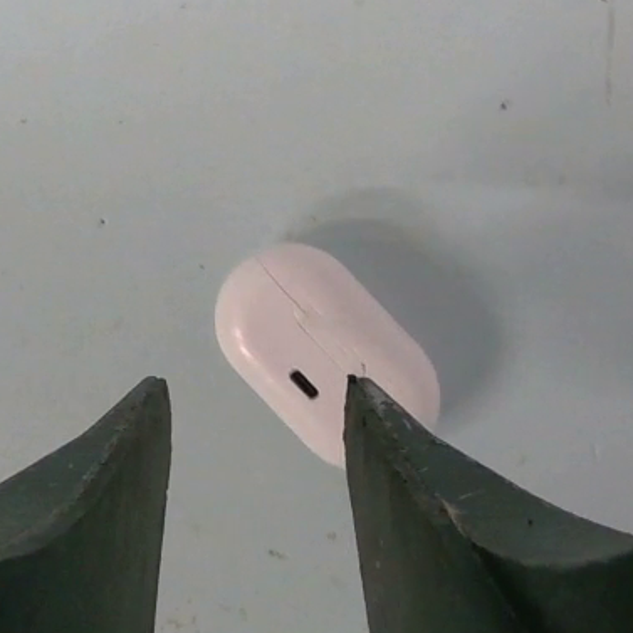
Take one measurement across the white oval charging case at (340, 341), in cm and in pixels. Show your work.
Actual span ≈ 3.9 cm
Endpoints: (273, 407), (380, 304)
Apparent span = √((380 - 273)² + (407 - 304)²) = 149 px
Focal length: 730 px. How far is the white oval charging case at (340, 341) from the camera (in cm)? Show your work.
Distance = focal length × actual span / apparent span = 730 × 3.9 / 149 = 19.1 cm
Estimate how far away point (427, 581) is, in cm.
7.6
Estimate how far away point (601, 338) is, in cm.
19.3
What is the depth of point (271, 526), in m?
0.214
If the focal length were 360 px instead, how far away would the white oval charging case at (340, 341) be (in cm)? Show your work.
Distance = focal length × actual span / apparent span = 360 × 3.9 / 149 = 9.4 cm
